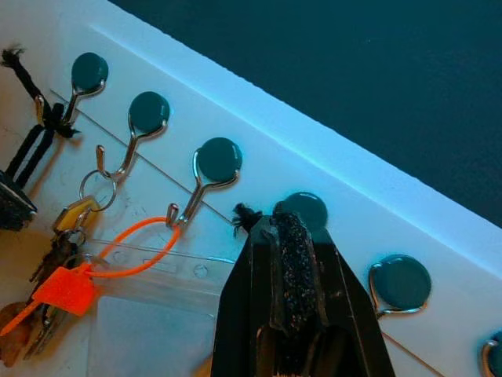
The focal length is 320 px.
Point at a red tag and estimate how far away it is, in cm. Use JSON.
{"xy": [68, 290], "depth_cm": 13.2}
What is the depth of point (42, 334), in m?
0.14
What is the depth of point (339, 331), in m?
0.07
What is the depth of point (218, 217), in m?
0.14
